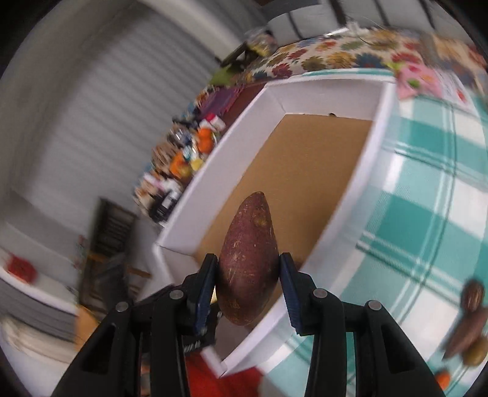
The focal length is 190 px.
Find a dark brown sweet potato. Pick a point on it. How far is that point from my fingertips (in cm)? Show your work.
Where the fingertips would meet: pixel (248, 262), depth ≈ 12.9 cm
Dark brown sweet potato: pixel (248, 273), depth ≈ 10.0 cm
Ahead = object depth - fingertip depth = 10.0 - 12.9 = -2.9 cm
Right of the fingertips ≈ 0.0 cm
Down from the fingertips ≈ -0.1 cm
Straight-line distance = √(ahead² + right² + down²) = √((-2.9)² + 0.0² + (-0.1)²) = 2.9 cm
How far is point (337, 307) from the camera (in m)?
0.064
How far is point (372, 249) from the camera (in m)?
0.214
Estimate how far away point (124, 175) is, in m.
2.358
